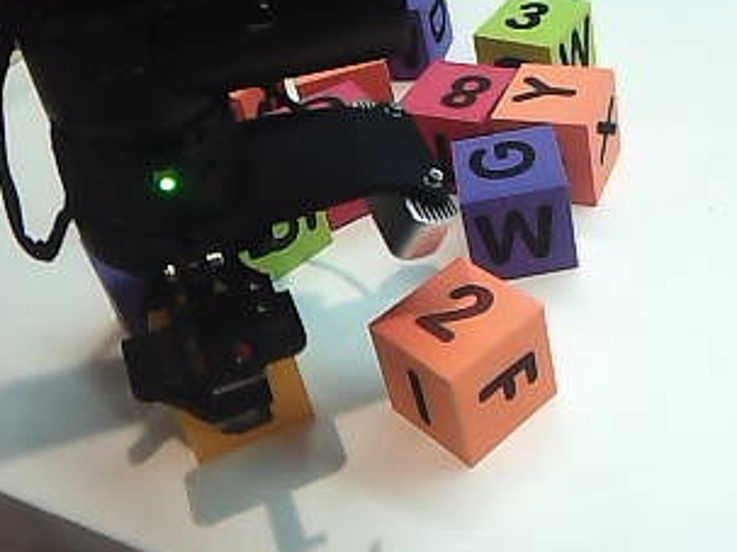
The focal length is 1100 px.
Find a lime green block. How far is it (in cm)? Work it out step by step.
Pixel: (546, 30)
Opposite edges: (477, 29), (589, 29)
Size in the image = 589 - 477 = 112 px
True size ≈ 6.2 cm
Depth = focal length * true size / size in the image = 1100 * 6.2 / 112 = 60.9 cm
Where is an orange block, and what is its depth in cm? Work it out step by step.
Pixel: (463, 351)
Opposite edges: (412, 293), (523, 419)
Size in the image = sqrt((523 - 412)^2 + (419 - 293)^2) = 168 px
True size ≈ 6.8 cm
Depth = focal length * true size / size in the image = 1100 * 6.8 / 168 = 44.5 cm
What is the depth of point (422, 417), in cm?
44.6
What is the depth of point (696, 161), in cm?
57.7
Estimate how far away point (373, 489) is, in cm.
43.6
